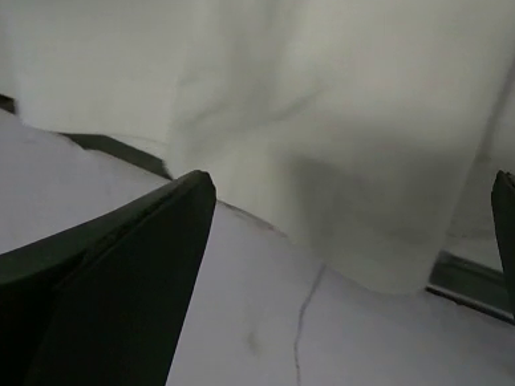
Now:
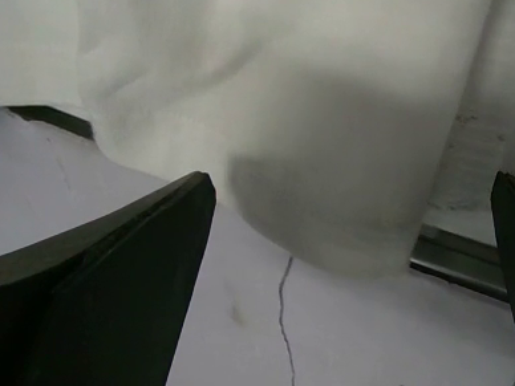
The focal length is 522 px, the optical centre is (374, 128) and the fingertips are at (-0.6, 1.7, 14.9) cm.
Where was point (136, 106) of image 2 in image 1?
[212, 135]
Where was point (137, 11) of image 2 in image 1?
[231, 59]
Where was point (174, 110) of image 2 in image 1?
[242, 141]
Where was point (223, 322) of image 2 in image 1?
[239, 348]
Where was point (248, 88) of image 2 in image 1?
[308, 126]
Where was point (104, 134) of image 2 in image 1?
[179, 158]
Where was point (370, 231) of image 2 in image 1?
[396, 254]
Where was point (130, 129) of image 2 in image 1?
[203, 154]
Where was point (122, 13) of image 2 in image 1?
[221, 60]
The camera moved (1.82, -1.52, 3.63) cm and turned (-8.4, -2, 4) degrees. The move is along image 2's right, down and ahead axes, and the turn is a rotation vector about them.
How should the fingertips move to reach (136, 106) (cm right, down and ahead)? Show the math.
Same point in image 1: (212, 135)
Lens distortion: small
With the camera's turn undone = (212, 135) rotated by (8.4, 2, -4) degrees = (229, 69)
Shift in x = 229 - 136 = 93 px
Pixels from centre = 229 - 374 = -145 px
Depth = (focal length · move right - pixels from centre · move ahead) / shift = (522 · 1.82 - (-145) · 3.63) / 93 = (950.04 - (-526.35)) / 93 = 1476.39 / 93 = 15.9 cm
Right of the camera = (x - centre x) · depth / focal length = (136 - 374) · 15.9 / 522 = -7.2 cm
Down from the camera = (y - centre y) · depth / focal length = (106 - 128) · 15.9 / 522 = -0.7 cm
Offset = (right, down, depth) - fingertips = (-7.2, -0.7, 15.9) - (-0.6, 1.7, 14.9) = (-6.6, -2.4, 1.0) cm
Is that point where the fingertips would close? no
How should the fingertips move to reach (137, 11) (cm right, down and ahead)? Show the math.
Same point in image 1: (231, 59)
Lens distortion: small
With the camera's turn undone = (231, 59) rotated by (8.4, 2, -4) degrees = (239, -10)
Shift in x = 239 - 137 = 102 px
Pixels from centre = 239 - 374 = -135 px
Depth = (focal length · move right - pixels from centre · move ahead) / shift = (522 · 1.82 - (-135) · 3.63) / 102 = (950.04 - (-490.05)) / 102 = 1440.09 / 102 = 14.1 cm
Right of the camera = (x - centre x) · depth / focal length = (137 - 374) · 14.1 / 522 = -6.4 cm
Down from the camera = (y - centre y) · depth / focal length = (11 - 128) · 14.1 / 522 = -3.2 cm
Offset = (right, down, depth) - fingertips = (-6.4, -3.2, 14.1) - (-0.6, 1.7, 14.9) = (-5.8, -4.9, -0.8) cm
Is that point where the fingertips would close? no
